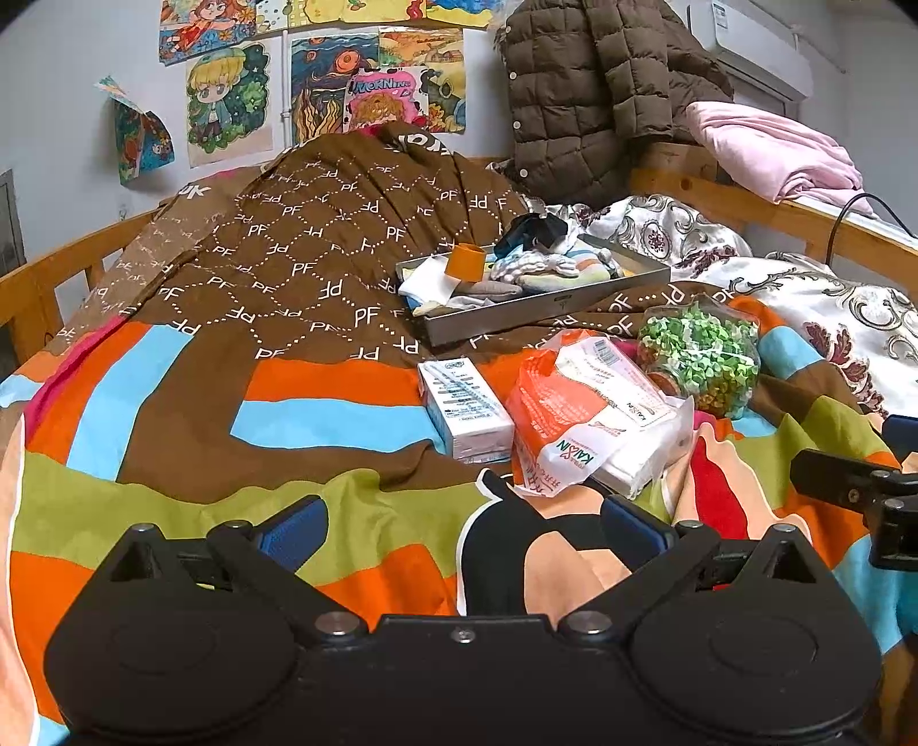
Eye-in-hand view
Question: If you measured from the camera, would the dark sock at (531, 228) or the small white carton at (465, 408) be closer?
Answer: the small white carton

Question: Determine the physical width of the small white carton at (465, 408).
Answer: 58 mm

Question: Distance, the grey metal tray at (551, 306) to the dark sock at (531, 228)?
Answer: 119 mm

Question: I'm wondering whether the orange silicone sleeve at (466, 263) is less wide than 77 mm. Reply YES or NO.
Answer: YES

